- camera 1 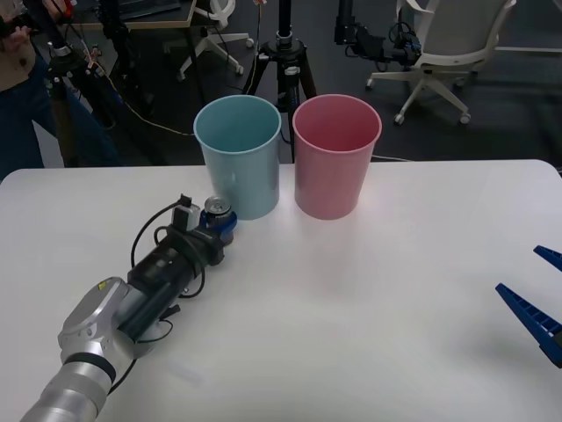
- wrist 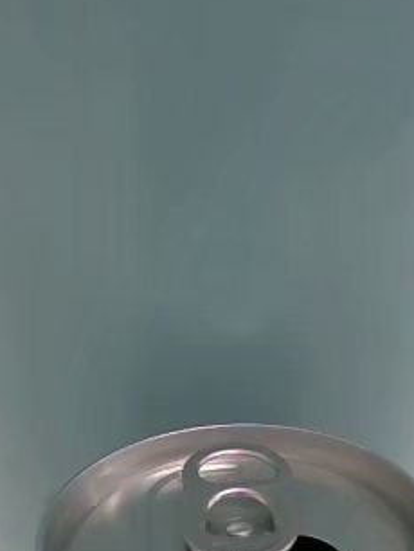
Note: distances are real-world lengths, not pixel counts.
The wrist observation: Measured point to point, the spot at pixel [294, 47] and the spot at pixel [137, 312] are 48 millimetres apart.
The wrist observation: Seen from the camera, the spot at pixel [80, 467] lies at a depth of 141 millimetres.
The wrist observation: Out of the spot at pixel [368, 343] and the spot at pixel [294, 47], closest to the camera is the spot at pixel [294, 47].
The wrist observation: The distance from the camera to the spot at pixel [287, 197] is 112 millimetres.
